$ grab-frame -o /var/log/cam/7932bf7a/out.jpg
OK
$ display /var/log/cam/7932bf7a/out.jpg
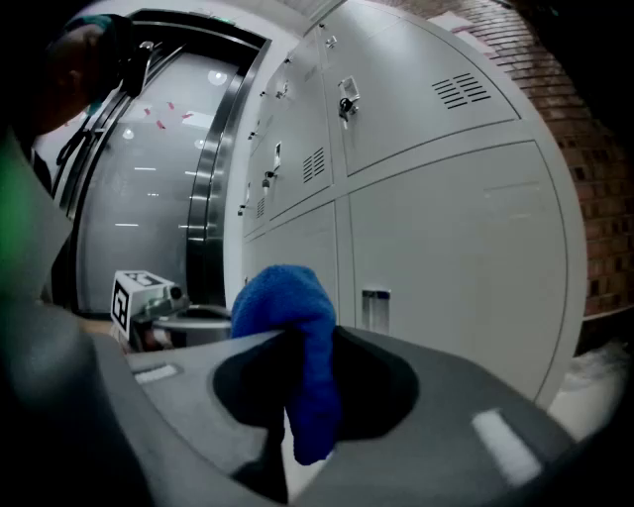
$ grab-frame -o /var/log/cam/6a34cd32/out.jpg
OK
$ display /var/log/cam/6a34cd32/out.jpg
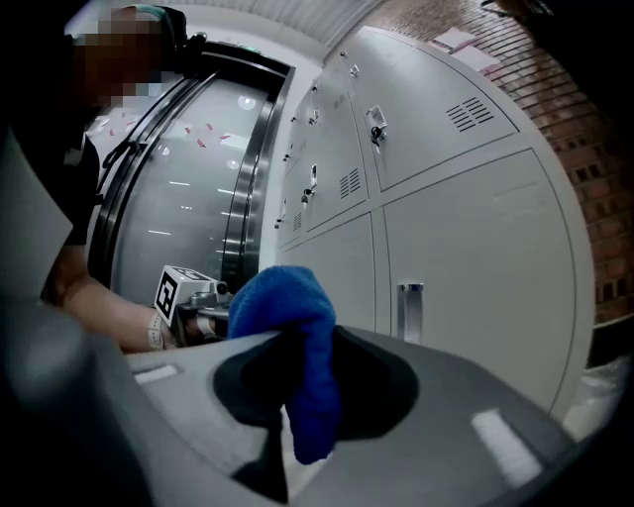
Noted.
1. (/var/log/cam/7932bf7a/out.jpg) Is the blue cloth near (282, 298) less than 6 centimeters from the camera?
No
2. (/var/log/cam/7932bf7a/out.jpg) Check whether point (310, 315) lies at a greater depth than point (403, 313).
No
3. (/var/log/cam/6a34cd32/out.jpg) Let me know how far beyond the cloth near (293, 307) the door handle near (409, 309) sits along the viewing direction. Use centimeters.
11.6 centimeters
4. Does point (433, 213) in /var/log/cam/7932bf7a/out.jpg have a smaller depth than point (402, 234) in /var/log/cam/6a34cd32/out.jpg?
Yes
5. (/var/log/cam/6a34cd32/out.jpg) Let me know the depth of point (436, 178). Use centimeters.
18.2 centimeters
